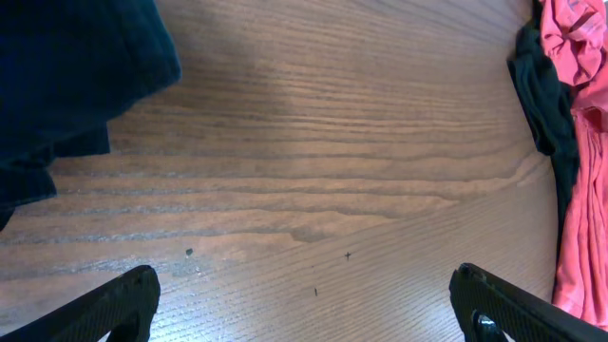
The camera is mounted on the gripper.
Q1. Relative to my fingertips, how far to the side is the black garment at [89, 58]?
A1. 50 millimetres to the left

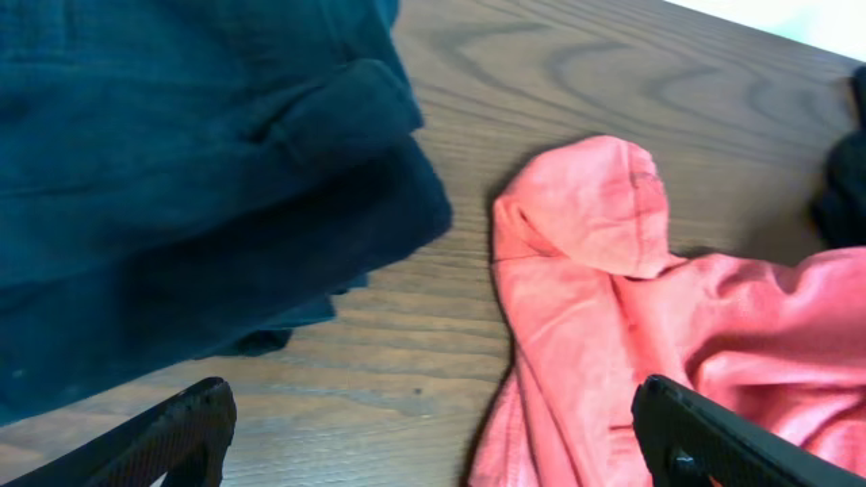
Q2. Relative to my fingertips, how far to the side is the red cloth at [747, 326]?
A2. 236 millimetres to the right

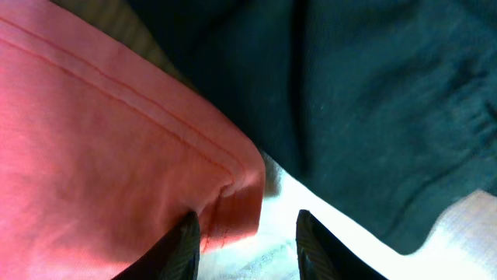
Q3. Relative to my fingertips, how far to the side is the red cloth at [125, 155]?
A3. 46 millimetres to the left

